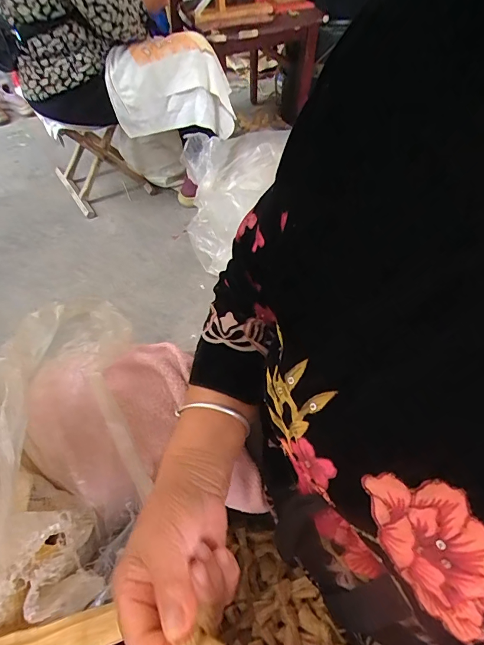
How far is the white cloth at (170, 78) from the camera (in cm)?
109.0
